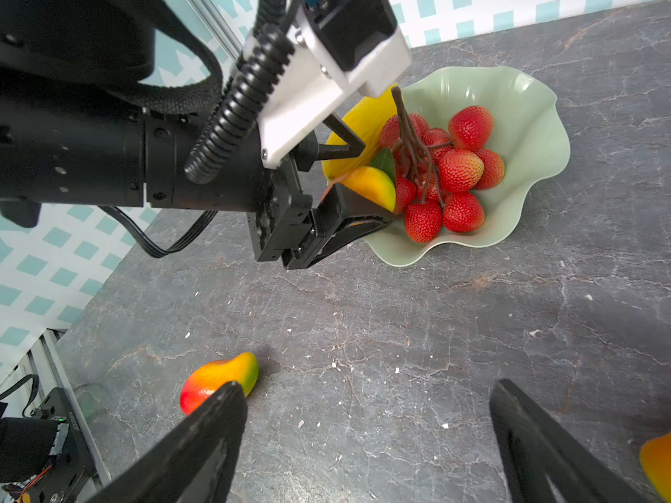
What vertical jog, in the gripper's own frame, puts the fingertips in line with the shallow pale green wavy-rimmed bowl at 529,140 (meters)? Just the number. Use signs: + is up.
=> 0.052
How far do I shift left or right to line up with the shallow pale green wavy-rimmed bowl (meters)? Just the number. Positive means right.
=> 0.145
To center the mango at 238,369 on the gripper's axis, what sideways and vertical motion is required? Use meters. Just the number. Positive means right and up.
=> [-0.130, -0.140]
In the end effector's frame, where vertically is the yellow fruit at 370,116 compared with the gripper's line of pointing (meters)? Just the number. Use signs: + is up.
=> 0.068
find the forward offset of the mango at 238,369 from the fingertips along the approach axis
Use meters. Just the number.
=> 0.134
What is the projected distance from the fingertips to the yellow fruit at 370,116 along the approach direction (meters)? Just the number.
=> 0.258
